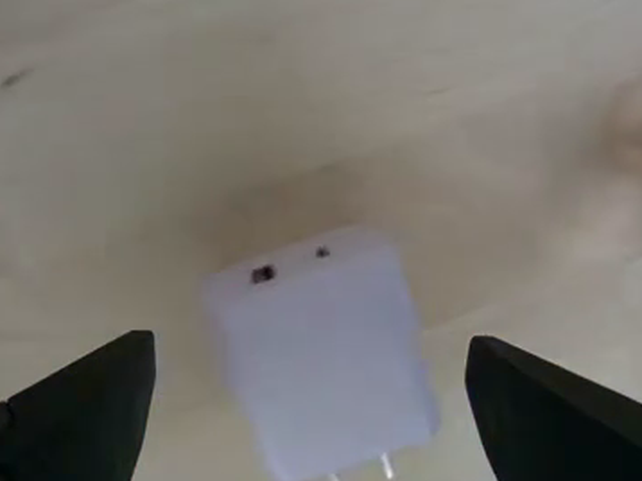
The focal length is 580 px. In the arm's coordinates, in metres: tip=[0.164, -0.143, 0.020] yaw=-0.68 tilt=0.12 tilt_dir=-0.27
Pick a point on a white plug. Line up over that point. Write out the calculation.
White plug: at (325, 354)
Where the gripper would land: (300, 339)
Gap right in the image ≈ 0.005 m
Gap up in the image ≈ -0.003 m
Image right, in the arm's axes = (cos(yaw), sin(yaw)) = (cos(-0.68), sin(-0.68)) = (0.778, -0.629)
Image up, in the arm's axes = (-sin(yaw), cos(yaw)) = (0.629, 0.778)
Move = gap right × image right + gap up × image up = 0.005 × (0.778, -0.629) + (-0.003) × (0.629, 0.778) = (0.002, -0.005) m
New position = tip + move = (0.164, -0.143) + (0.002, -0.005) = (0.166, -0.148) m
Distance to move = √(0.002² + (-0.005)²) = 0.005 m
Lined up to begin with (within 0.02 m)? 0.005 < 0.02, so yes
